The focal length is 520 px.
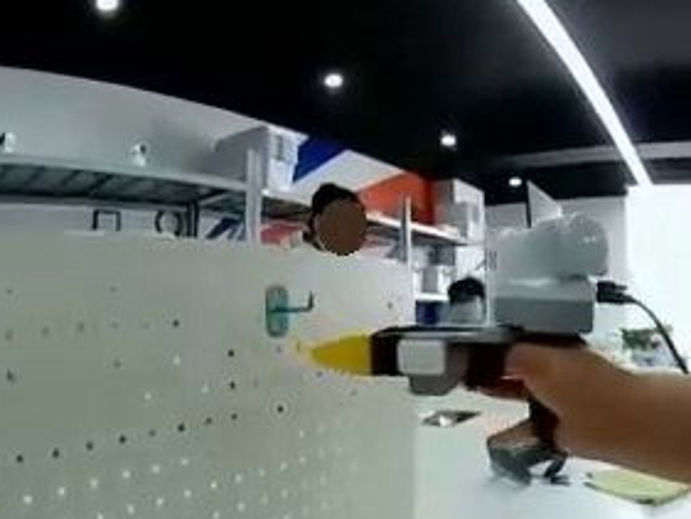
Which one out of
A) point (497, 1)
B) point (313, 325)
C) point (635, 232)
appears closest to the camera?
point (313, 325)

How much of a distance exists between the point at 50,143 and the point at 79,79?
45.8 cm

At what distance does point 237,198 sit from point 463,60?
188.6 centimetres

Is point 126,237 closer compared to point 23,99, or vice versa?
point 126,237

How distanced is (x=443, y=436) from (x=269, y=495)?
0.957 metres

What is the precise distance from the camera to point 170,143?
319.5 centimetres

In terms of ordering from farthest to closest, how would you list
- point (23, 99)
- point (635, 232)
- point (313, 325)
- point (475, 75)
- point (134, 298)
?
point (635, 232)
point (475, 75)
point (23, 99)
point (313, 325)
point (134, 298)

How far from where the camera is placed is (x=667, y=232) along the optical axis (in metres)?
4.889

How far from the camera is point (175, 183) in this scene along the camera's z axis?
2675 millimetres

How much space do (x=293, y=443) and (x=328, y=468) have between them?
0.057m

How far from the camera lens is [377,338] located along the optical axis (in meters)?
0.329

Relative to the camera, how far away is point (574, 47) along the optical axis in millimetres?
2562

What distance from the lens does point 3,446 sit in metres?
0.255

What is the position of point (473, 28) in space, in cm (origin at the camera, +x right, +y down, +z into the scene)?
(77.3, -156.6, 312.4)

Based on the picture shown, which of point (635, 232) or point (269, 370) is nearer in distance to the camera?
point (269, 370)

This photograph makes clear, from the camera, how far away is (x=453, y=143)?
16.682 feet

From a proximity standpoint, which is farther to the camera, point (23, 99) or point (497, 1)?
point (497, 1)

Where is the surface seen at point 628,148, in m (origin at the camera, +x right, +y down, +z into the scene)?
(2.406, -1.116, 4.057)

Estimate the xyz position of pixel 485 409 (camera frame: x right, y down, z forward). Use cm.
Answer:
(47.1, 49.3, 164.6)

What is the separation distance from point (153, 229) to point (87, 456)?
116.08 inches

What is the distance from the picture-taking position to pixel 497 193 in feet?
19.472

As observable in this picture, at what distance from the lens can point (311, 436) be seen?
46.4 cm

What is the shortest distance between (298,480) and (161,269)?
0.232m
